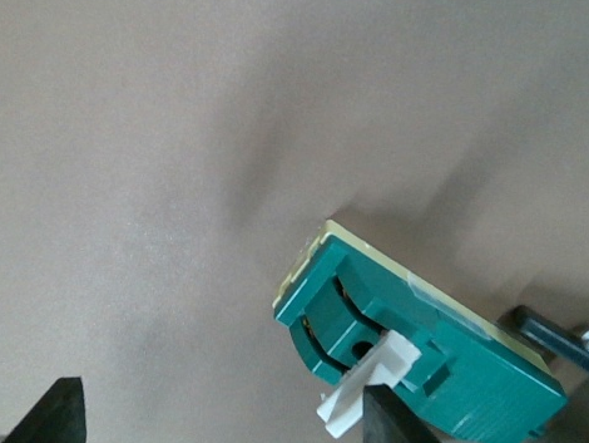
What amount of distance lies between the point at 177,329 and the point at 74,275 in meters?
0.06

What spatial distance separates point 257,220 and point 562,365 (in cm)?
15.7

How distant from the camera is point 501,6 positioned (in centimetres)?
18.2

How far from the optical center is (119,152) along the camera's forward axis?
20.4 cm

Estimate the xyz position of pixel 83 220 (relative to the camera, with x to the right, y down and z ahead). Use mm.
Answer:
(-97, -1, 216)

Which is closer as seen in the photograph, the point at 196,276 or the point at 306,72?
the point at 306,72

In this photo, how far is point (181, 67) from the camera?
0.19m

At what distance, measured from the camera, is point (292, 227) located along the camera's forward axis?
0.21 metres

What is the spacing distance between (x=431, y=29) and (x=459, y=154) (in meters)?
0.05

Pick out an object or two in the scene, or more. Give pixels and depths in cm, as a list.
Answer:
- switch (419, 343): 18.2 cm

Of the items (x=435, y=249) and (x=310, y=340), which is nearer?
(x=310, y=340)

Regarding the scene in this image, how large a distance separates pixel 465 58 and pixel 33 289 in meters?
0.22

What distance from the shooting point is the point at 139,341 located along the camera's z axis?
238 millimetres

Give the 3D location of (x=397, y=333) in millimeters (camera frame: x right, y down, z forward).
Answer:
(36, 39, 176)

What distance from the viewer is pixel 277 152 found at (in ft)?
0.66

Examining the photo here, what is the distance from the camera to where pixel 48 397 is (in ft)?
0.43

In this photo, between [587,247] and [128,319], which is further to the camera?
[128,319]

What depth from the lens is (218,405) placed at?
249 mm
